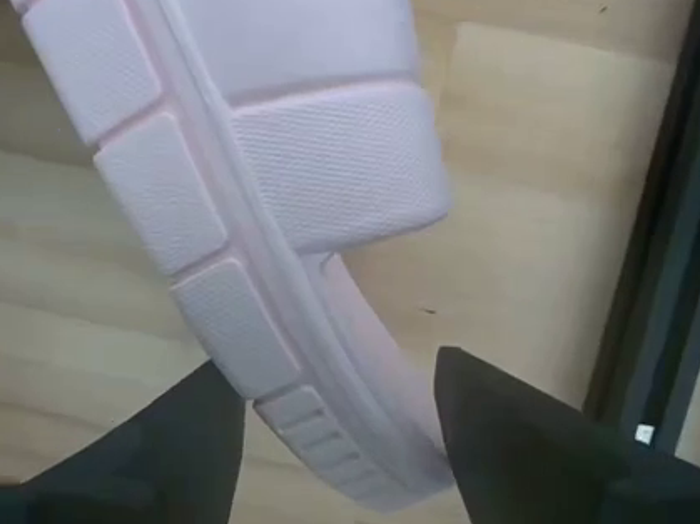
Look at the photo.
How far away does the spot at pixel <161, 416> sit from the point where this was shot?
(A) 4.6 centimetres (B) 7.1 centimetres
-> (B) 7.1 centimetres
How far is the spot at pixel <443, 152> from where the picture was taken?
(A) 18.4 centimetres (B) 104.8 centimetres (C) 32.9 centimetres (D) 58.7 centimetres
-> (A) 18.4 centimetres
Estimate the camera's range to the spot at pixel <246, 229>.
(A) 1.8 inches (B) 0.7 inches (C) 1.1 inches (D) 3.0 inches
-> (D) 3.0 inches
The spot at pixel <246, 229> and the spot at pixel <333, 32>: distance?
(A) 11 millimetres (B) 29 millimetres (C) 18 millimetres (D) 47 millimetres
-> (B) 29 millimetres
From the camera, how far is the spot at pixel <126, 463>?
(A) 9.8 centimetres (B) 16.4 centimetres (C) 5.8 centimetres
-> (C) 5.8 centimetres
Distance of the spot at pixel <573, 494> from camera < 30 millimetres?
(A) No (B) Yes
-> (A) No
